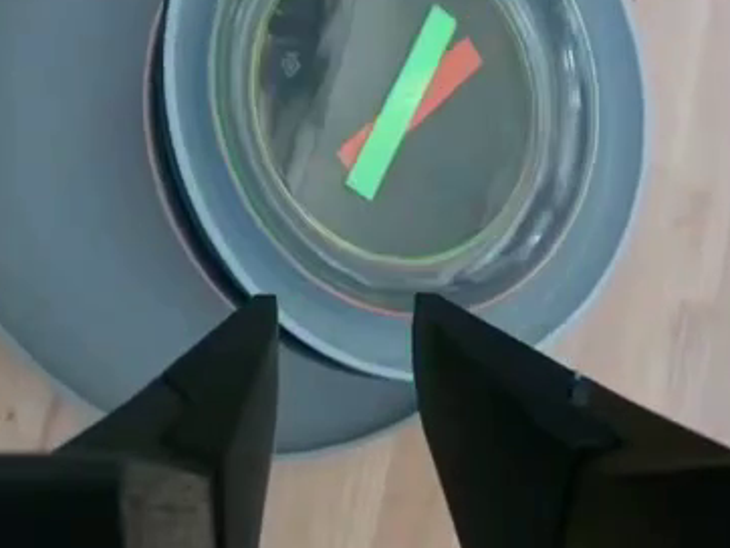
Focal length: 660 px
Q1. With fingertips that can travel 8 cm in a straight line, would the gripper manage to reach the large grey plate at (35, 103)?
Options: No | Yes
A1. No

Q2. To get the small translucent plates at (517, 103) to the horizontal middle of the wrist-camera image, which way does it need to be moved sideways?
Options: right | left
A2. left

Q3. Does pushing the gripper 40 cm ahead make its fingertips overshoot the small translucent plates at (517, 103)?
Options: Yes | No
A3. Yes

